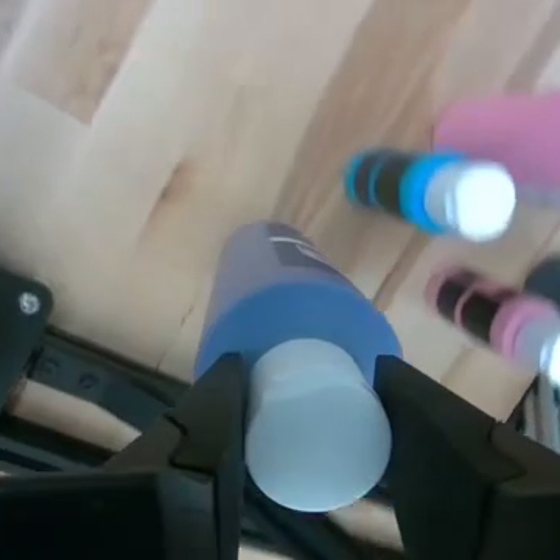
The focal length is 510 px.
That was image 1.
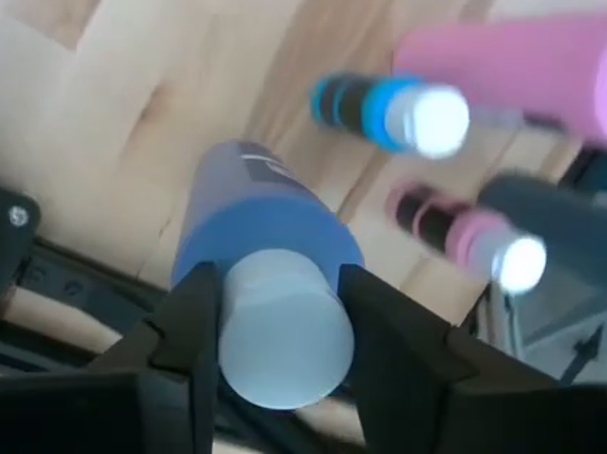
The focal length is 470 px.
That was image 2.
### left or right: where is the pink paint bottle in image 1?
right

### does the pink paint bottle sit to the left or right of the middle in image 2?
right

